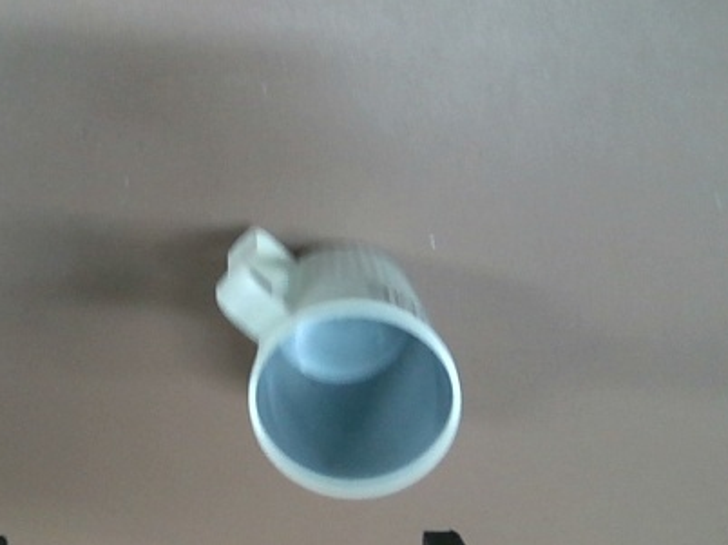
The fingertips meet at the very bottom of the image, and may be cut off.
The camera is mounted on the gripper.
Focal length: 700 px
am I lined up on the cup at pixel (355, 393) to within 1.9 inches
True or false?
False
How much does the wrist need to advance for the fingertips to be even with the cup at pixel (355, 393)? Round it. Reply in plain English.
The approach depth from the fingertips to the cup at pixel (355, 393) is about 8 inches.
